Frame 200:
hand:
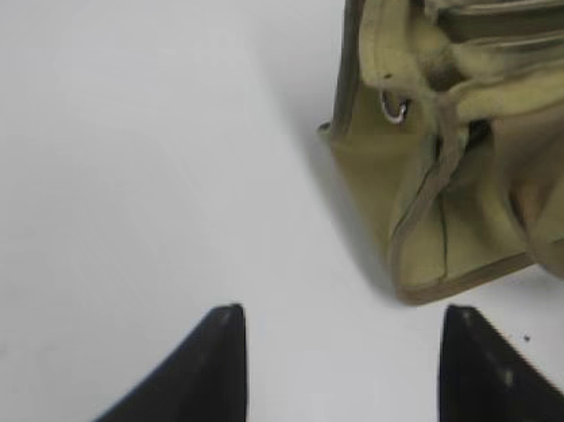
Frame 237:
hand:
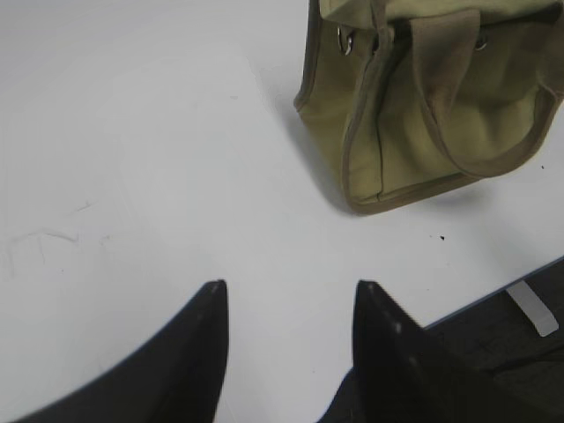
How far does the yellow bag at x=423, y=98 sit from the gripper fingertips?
0.24 metres.
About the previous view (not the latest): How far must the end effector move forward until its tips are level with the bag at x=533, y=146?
0.19 metres.
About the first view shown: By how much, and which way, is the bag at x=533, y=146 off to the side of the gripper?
Right: 0.09 metres.
